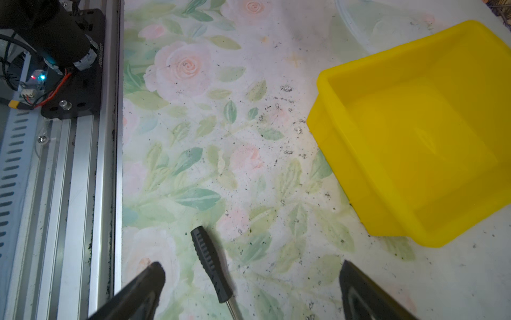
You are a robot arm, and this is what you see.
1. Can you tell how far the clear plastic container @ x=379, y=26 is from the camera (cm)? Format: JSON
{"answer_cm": 33.0}
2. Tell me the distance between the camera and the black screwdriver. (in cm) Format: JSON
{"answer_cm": 18.4}
